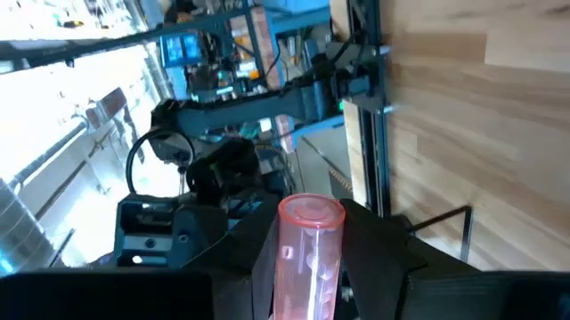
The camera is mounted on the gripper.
Operator: Compute the norm of the vector from pixel [35, 251] to pixel [79, 24].
Options: 277.1 centimetres | 61.0 centimetres | 590.6 centimetres | 130.1 centimetres
Robot: 277.1 centimetres
Operator: Compute the norm of the vector from pixel [37, 238] to pixel [452, 220].
Options: 312.7 centimetres | 161.1 centimetres
Robot: 312.7 centimetres
Operator: Compute the norm of the vector from pixel [523, 199] to pixel [487, 143].
Options: 4.6 centimetres | 7.6 centimetres | 20.8 centimetres | 12.6 centimetres
Robot: 7.6 centimetres
Operator: At what distance from the camera does pixel [523, 199] appear?
Options: 131.5 centimetres | 66.5 centimetres | 33.7 centimetres
Robot: 33.7 centimetres
Operator: How far back from the lens is pixel [37, 238]?
Options: 241.8 centimetres | 61.0 centimetres | 30.6 centimetres | 121.4 centimetres
Robot: 241.8 centimetres
Operator: Is pixel [487, 143] nearer the camera than pixel [452, 220] is?
Options: Yes | No
Robot: Yes
Operator: ok so pixel [79, 24] and pixel [35, 251], which one is further away from the camera in this shot
Options: pixel [79, 24] | pixel [35, 251]
Robot: pixel [79, 24]
